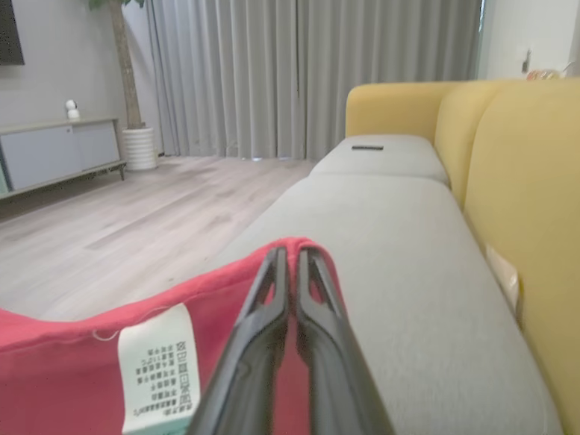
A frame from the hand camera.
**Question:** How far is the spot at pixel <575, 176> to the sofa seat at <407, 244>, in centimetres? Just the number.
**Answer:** 31.1

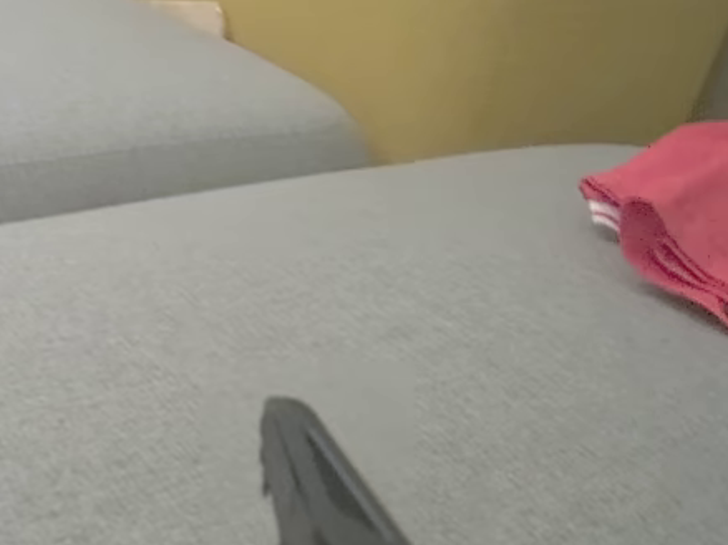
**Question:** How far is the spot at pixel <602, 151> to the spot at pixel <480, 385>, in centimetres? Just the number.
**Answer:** 41.1

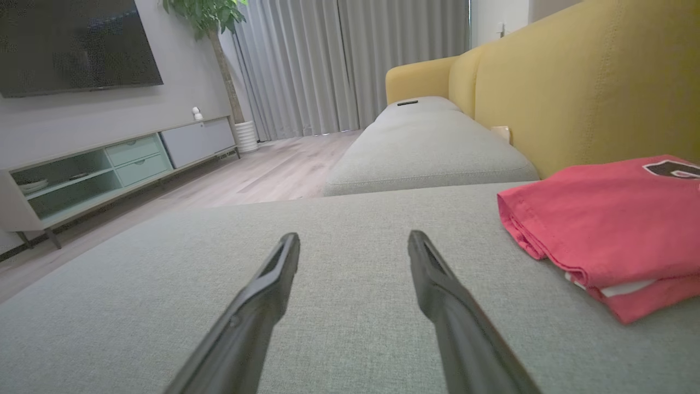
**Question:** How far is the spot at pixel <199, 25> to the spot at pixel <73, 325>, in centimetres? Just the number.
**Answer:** 367.6

